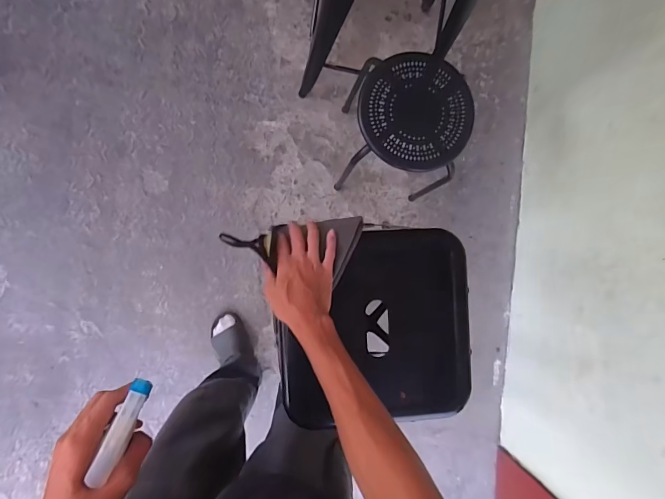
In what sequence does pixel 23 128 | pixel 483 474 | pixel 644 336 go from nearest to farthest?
pixel 644 336 → pixel 23 128 → pixel 483 474

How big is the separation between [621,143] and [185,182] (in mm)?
1270

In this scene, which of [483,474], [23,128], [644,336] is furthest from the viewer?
[483,474]

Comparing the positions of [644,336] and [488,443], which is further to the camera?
[488,443]

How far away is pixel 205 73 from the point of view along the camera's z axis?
50.35 inches

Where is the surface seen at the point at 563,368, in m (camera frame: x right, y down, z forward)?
(0.668, 0.345, 1.117)

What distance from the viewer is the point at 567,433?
3.614 ft

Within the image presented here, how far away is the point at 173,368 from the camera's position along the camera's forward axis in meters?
1.27

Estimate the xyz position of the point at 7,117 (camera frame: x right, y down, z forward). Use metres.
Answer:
(-1.016, -0.413, 1.207)

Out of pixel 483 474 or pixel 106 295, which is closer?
pixel 106 295

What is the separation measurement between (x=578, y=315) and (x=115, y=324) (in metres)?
1.40

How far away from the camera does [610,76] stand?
103.6cm

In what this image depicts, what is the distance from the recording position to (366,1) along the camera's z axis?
135.9 cm

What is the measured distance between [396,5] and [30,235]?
144.3 cm

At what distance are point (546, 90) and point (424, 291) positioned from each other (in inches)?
41.14

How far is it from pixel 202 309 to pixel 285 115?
71.5 centimetres

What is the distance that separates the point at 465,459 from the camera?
1.38m

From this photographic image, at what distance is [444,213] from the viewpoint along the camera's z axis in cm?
137.3

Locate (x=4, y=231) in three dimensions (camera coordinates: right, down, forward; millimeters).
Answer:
(-1031, -57, 1212)

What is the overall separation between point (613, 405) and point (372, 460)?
0.91 meters

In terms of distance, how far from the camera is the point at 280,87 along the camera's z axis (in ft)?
4.31

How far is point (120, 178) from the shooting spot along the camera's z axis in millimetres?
1245
